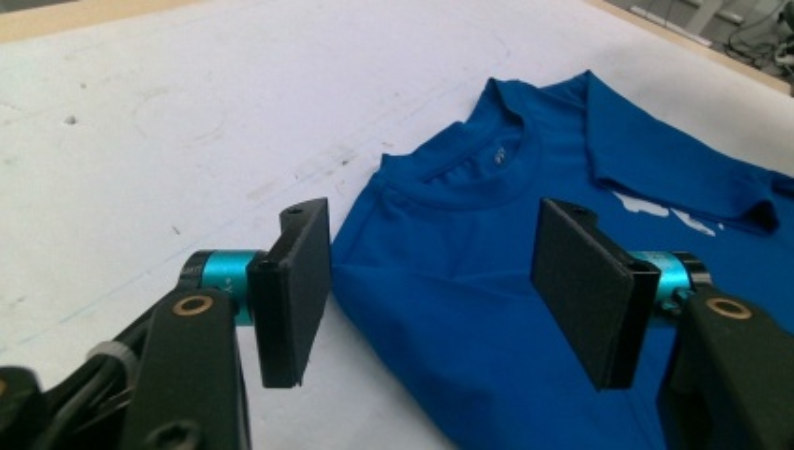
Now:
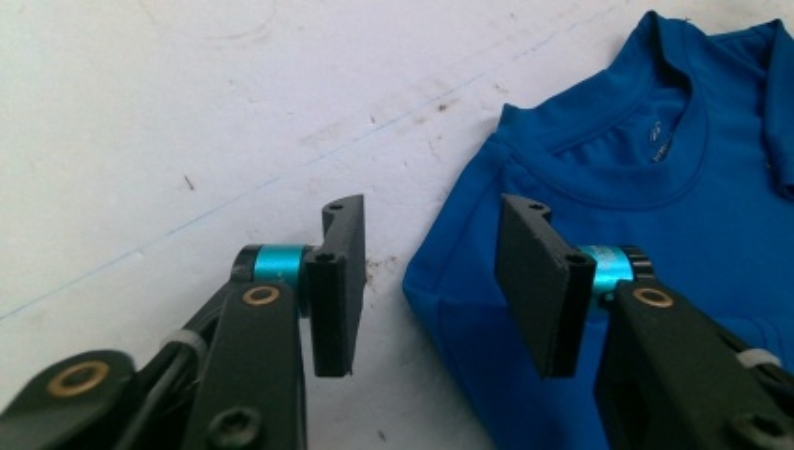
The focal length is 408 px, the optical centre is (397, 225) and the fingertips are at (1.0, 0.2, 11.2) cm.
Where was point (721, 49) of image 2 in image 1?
[551, 95]
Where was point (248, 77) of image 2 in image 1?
[209, 162]
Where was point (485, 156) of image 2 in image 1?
[370, 188]
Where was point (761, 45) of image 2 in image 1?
[580, 88]
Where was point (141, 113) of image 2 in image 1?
[141, 193]
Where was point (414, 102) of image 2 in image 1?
[324, 161]
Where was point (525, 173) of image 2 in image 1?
[397, 195]
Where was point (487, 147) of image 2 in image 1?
[371, 182]
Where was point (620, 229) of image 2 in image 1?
[472, 223]
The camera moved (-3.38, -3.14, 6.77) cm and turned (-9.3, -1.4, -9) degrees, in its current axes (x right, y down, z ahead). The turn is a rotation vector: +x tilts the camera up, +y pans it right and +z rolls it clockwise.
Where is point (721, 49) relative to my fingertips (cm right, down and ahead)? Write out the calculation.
Same point in image 1: (551, 95)
Lens distortion: small
Without the rotation = (551, 95) rotated by (9.3, 1.4, 9) degrees = (598, 45)
Shift in x = 598 - 721 = -123 px
Pixels from centre = 598 - 397 = 201 px
Depth = (focal length × move right - pixels from centre × move ahead) / shift = (408 × (-3.38) - 201 × 6.77) / (-123) = (-1379.04 - 1360.77) / (-123) = -2739.81 / (-123) = 22.3 cm
Right of the camera ≈ 17.9 cm
Down from the camera ≈ -9.7 cm
From the fingertips = (right, down, depth) - fingertips = (17.9, -9.7, 22.3) - (1.0, 0.2, 11.2) = (16.9, -9.9, 11.1) cm
Between the fingers? no
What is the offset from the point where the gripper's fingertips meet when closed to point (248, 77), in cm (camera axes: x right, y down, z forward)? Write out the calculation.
Same point in image 1: (209, 162)
Lens distortion: small
Without the rotation = (209, 162) rotated by (9.3, 1.4, 9) degrees = (231, 64)
Shift in x = 231 - 248 = -17 px
Pixels from centre = 231 - 397 = -166 px
Depth = (focal length × move right - pixels from centre × move ahead) / shift = (408 × (-3.38) - (-166) × 6.77) / (-17) = (-1379.04 - (-1123.82)) / (-17) = -255.22 / (-17) = 15.0 cm
Right of the camera = (x - centre x) × depth / focal length = (248 - 397) × 15.0 / 408 = -5.5 cm
Down from the camera = (y - centre y) × depth / focal length = (77 - 225) × 15.0 / 408 = -5.4 cm
From the fingertips = (right, down, depth) - fingertips = (-5.5, -5.4, 15.0) - (1.0, 0.2, 11.2) = (-6.5, -5.6, 3.8) cm
Between the fingers? no
